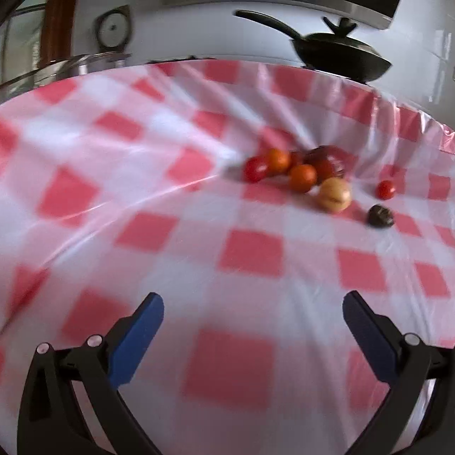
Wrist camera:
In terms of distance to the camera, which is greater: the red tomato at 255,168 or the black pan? the black pan
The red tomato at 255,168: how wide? about 3.2 centimetres
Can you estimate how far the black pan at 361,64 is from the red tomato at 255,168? about 44.0 centimetres
